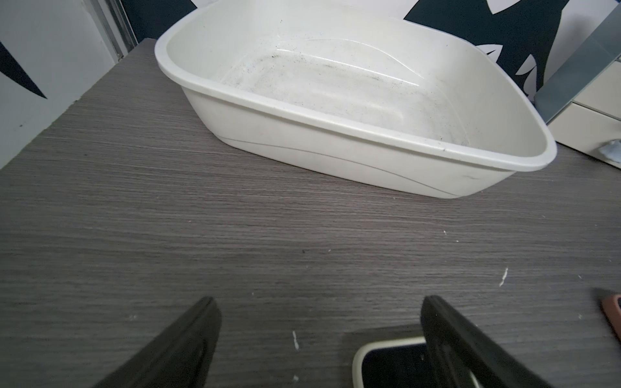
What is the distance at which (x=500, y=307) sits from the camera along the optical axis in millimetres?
173

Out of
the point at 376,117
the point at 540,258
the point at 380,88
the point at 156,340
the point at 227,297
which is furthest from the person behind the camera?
the point at 380,88

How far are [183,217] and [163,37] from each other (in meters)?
0.135

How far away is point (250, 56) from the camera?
30.6cm

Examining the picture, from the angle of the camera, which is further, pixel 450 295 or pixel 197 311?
pixel 450 295

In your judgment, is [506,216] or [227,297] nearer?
[227,297]

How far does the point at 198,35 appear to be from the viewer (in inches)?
8.20

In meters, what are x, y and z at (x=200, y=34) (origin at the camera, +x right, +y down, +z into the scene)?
(-0.112, -0.138, 0.209)

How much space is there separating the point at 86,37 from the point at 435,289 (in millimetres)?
487

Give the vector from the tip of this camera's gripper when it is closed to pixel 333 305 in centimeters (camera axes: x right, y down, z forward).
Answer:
(1.3, 2.8, 5.9)

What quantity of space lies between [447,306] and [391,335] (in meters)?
0.085

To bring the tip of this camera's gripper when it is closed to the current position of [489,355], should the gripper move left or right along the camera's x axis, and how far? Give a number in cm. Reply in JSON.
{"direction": "right", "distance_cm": 5.0}

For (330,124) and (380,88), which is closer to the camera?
(330,124)

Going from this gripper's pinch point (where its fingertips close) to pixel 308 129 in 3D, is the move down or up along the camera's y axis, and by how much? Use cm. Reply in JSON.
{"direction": "up", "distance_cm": 9.1}

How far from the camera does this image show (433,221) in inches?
8.39

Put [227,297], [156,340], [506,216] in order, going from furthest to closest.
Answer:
[506,216] → [227,297] → [156,340]

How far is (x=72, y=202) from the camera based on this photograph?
0.164m

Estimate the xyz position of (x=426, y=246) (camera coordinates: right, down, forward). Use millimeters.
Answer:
(100, 50, 196)

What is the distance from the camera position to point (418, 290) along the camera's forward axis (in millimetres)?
171

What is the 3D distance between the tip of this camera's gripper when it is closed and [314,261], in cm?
7.6

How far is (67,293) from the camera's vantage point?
0.433 ft

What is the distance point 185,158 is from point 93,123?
0.336ft

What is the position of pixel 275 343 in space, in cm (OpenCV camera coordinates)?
(-2.5, 9.2, 13.5)

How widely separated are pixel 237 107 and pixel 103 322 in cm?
15.1

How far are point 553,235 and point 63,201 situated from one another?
445 mm

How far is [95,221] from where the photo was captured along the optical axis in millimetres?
159

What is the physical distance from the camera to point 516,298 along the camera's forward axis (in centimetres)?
17.9
